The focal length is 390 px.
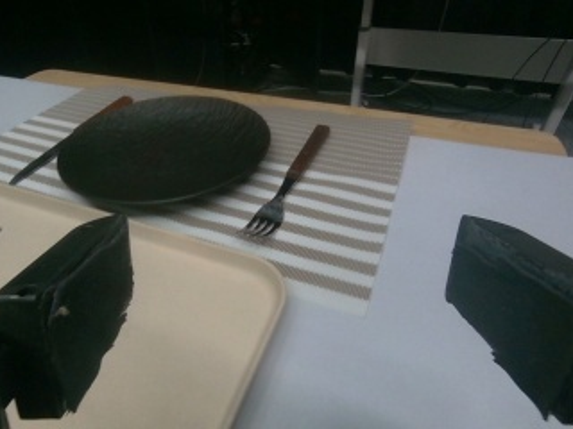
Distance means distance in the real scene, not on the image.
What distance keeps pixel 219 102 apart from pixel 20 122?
0.842ft

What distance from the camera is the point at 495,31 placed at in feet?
5.672

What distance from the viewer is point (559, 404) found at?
71 millimetres

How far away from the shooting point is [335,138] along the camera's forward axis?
42.8cm

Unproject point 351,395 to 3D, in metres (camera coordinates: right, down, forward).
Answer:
(0.034, 0.097, 0.211)

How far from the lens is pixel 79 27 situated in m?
1.264

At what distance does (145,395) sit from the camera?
204 millimetres

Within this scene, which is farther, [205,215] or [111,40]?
[111,40]

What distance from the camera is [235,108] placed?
1.424 feet

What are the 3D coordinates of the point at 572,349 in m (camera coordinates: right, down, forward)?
(0.046, 0.022, 0.068)

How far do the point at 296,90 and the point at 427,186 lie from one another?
1.813 meters

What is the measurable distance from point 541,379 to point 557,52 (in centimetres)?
172.1

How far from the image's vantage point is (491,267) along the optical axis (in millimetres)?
84

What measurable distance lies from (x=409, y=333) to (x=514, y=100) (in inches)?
81.04

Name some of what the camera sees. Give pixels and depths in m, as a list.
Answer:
- fork (283, 186): 0.352 m
- dark round plate (165, 149): 0.392 m

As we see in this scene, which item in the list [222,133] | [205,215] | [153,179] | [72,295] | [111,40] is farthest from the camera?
[111,40]

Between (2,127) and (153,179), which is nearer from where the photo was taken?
(153,179)

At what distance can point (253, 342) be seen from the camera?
231 millimetres
